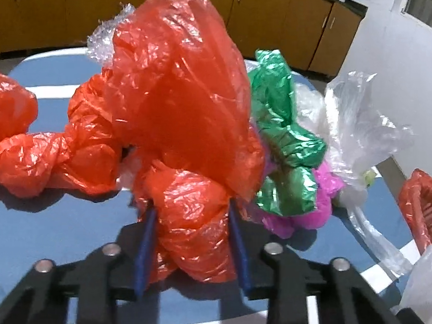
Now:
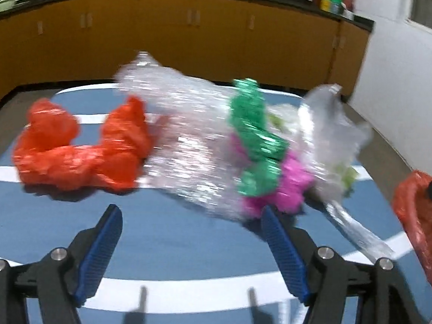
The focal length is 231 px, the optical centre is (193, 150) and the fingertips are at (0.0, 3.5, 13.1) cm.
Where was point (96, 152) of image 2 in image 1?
[61, 143]
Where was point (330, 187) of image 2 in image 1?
[357, 194]
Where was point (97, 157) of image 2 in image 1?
[62, 151]
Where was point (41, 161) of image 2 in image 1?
out of view
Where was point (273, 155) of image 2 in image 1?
[310, 162]
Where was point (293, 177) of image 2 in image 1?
[325, 185]
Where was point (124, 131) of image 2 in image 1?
[98, 112]
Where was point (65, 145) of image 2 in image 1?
[19, 133]
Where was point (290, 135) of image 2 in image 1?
[311, 126]
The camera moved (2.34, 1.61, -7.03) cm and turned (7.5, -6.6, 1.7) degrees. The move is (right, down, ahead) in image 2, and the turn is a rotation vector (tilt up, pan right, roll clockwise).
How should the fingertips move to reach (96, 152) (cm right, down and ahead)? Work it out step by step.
Match in image 1: (61, 143)
Lens distortion: significant, but it mostly cancels in the depth
Corrected for the turn = (61, 143) rotated by (-7.5, 6.6, -1.7) degrees = (94, 176)
Parallax in y = 176 - 152 = 24 px
Pixels from centre = 176 - 150 = 26 px
Depth = (focal length * move down - pixels from centre * move ahead) / parallax = (231 * 1.61 - 26 * (-7.03)) / 24 = (371.91 - (-182.78)) / 24 = 554.69 / 24 = 23.1 cm
Right of the camera ≈ -10.4 cm
Down from the camera ≈ 0.2 cm
From the fingertips = (right, down, depth) - fingertips = (-10.4, 0.2, 23.1) - (0.0, 3.5, 13.1) = (-10.4, -3.3, 10.0) cm
Between the fingers? no
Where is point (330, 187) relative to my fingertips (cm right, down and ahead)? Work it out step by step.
Match in image 1: (357, 194)
Lens distortion: too large to triangulate
Estimated depth ≈ 22.3 cm
Right of the camera ≈ 15.3 cm
Down from the camera ≈ 4.2 cm
From the fingertips = (right, down, depth) - fingertips = (15.3, 4.2, 22.3) - (0.0, 3.5, 13.1) = (15.3, 0.7, 9.2) cm
Between the fingers? no
